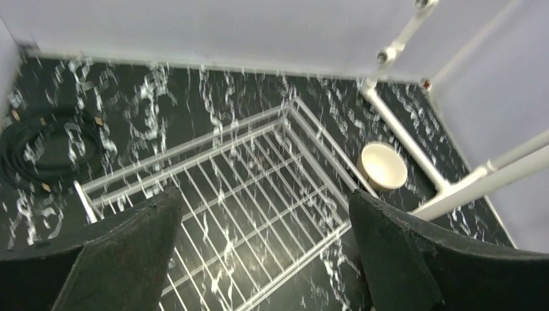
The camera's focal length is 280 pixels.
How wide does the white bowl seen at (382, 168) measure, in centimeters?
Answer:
11.6 centimeters
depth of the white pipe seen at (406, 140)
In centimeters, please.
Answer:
About 75.5 centimeters.
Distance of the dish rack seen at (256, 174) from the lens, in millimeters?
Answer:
601 millimeters or so.
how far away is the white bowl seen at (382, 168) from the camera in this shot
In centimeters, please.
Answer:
Estimated at 65.5 centimeters.
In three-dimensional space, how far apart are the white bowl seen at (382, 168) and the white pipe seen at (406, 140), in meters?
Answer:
The distance is about 0.163 meters.
